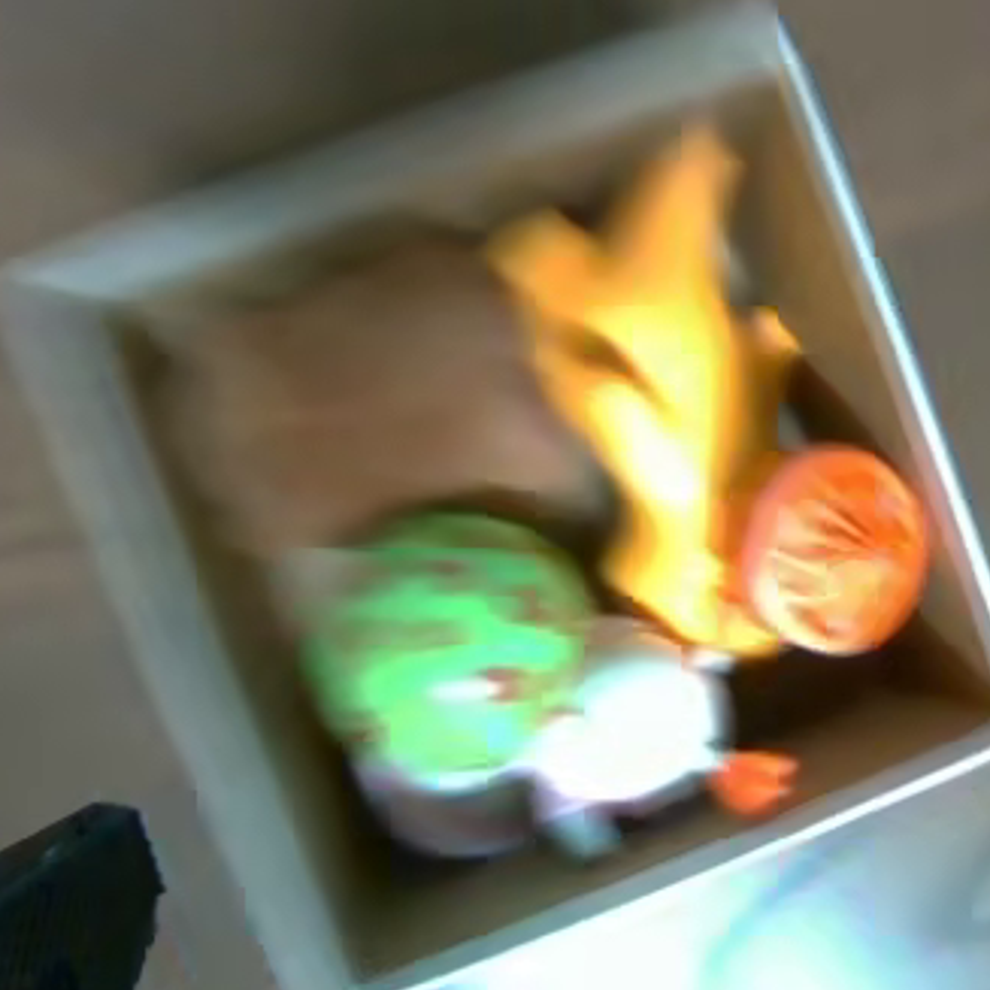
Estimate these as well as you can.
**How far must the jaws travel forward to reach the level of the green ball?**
4.8 inches

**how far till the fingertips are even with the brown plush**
6.4 inches

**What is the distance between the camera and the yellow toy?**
10.5 inches

